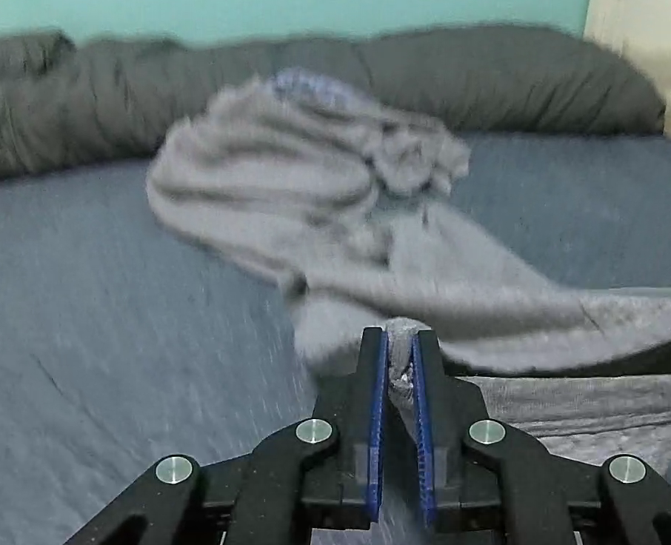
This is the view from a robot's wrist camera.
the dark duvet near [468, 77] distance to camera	33.5 inches
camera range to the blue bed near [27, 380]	16.5 inches
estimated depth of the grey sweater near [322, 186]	25.8 inches
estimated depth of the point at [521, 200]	29.4 inches
